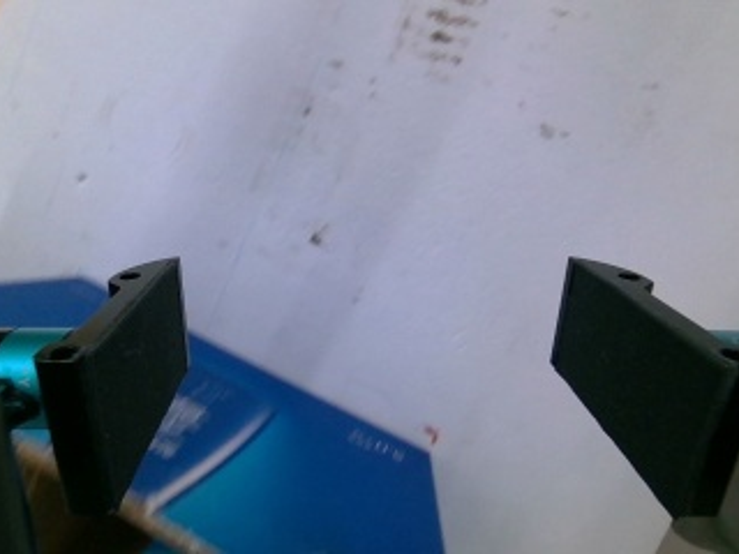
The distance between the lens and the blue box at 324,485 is 8 inches.
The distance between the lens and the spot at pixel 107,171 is 12 inches.
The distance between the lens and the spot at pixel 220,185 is 12 inches.
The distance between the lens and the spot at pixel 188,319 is 12 inches.
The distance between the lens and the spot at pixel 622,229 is 12 inches.
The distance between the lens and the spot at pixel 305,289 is 12 inches.
